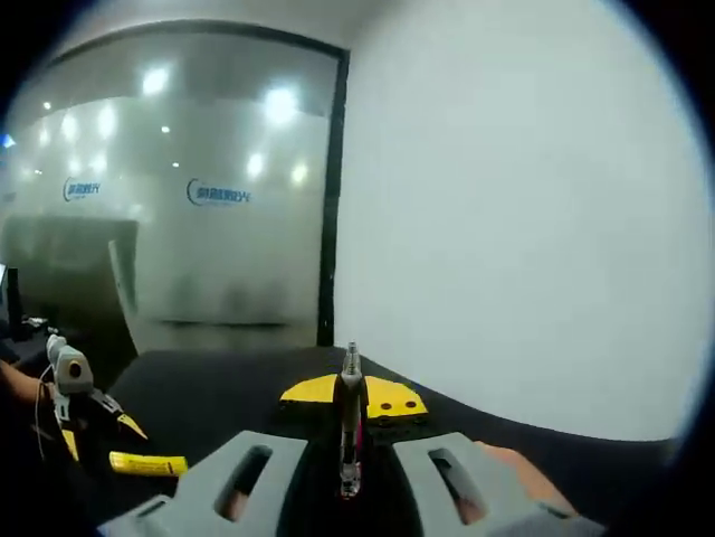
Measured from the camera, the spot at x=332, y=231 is 35 in away.
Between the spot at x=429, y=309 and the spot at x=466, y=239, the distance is 7 in.
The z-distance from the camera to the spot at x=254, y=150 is 30 in.
